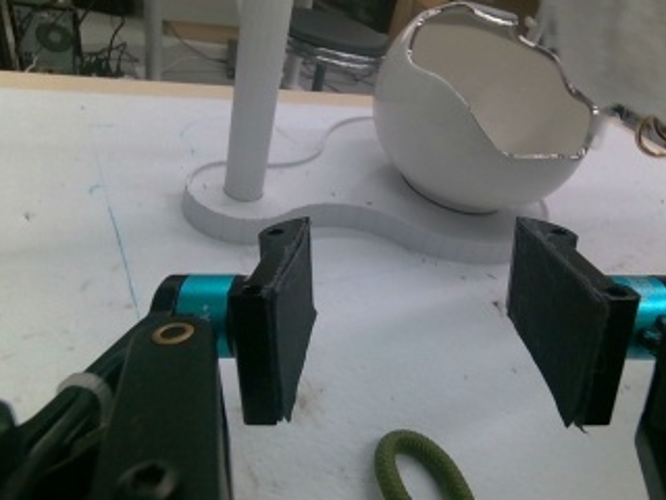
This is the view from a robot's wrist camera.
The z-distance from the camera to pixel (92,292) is nineteen centimetres.
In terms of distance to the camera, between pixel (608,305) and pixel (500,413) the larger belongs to pixel (500,413).
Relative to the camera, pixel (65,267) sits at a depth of twenty centimetres.
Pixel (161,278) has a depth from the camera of twenty centimetres.
